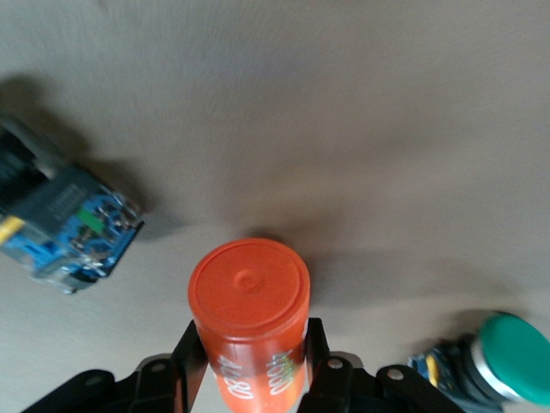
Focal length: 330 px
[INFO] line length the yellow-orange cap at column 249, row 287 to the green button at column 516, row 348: 120 millimetres
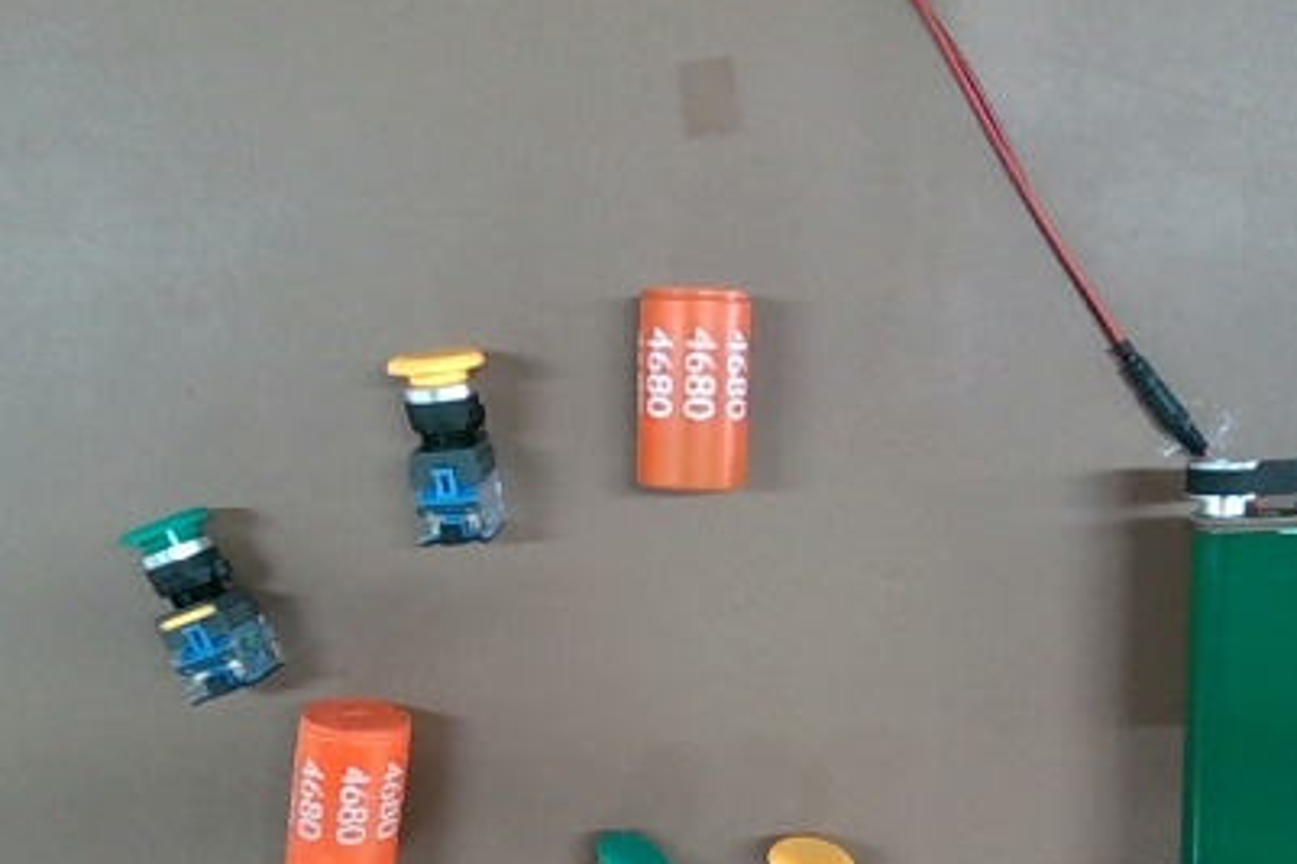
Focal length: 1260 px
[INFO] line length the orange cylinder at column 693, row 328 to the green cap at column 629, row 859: 231 millimetres
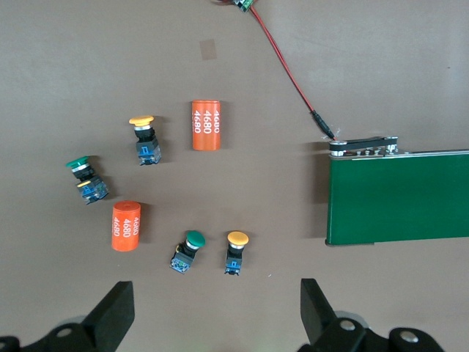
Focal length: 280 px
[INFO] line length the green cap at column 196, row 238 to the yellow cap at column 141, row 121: 228 millimetres
